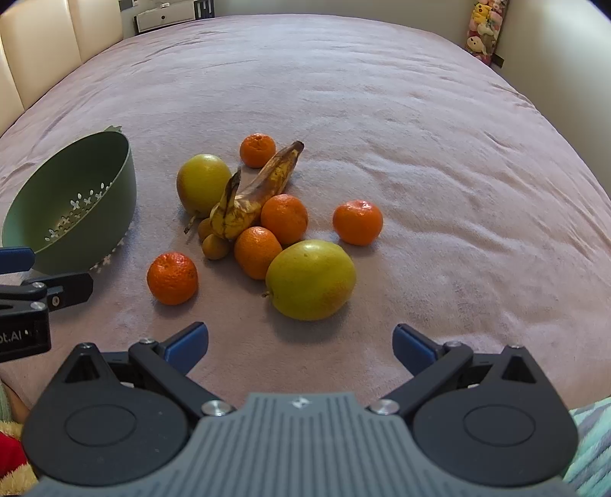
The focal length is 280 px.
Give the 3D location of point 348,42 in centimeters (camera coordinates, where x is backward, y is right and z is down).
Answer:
(-73.9, 15.7, -71.0)

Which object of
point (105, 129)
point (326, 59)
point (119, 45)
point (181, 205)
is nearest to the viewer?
point (181, 205)

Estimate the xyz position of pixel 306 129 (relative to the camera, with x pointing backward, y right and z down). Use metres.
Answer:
(-0.398, 0.008, -0.192)

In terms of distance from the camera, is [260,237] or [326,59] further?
[326,59]

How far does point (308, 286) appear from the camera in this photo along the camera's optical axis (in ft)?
0.68

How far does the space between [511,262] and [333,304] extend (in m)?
0.23

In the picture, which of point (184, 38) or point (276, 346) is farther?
point (184, 38)

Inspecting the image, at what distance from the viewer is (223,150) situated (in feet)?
1.22

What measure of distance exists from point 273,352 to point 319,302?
0.06 meters

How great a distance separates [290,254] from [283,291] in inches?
1.10

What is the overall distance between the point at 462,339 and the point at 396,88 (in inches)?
20.49

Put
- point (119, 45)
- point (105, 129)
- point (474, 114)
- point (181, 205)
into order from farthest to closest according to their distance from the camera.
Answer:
point (119, 45)
point (474, 114)
point (105, 129)
point (181, 205)

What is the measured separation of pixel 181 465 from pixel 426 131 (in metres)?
0.50

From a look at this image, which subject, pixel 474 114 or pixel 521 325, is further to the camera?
pixel 474 114

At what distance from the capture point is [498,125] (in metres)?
0.47

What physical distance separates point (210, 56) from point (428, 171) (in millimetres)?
718

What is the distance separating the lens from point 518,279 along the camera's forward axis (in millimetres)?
260

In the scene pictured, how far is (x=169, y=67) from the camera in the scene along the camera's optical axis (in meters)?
0.63

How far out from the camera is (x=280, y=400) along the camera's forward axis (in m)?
0.06

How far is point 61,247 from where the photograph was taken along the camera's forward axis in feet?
0.62

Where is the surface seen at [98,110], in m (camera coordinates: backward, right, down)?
(-0.500, -0.494, -0.361)

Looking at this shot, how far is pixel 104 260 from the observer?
0.27 metres

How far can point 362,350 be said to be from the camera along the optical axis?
227 millimetres
